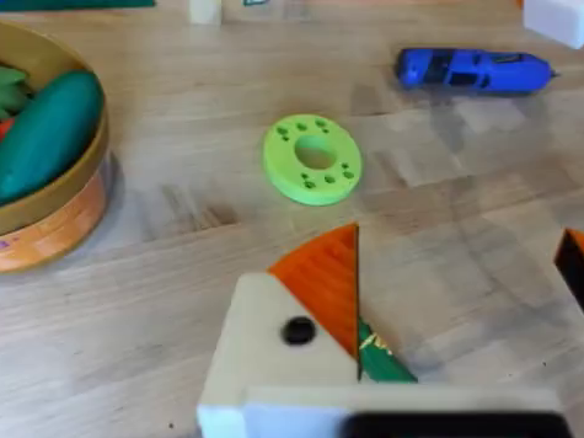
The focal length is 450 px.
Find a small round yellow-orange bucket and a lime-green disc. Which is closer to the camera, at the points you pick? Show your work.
Small round yellow-orange bucket: at (21, 234), depth ≈ 24.2 cm
Lime-green disc: at (311, 149), depth ≈ 41.7 cm
Depths: 24.2 < 41.7
Closer to the camera: small round yellow-orange bucket
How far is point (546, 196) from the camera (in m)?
0.504
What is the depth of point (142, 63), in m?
0.412
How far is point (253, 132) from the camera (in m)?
0.416
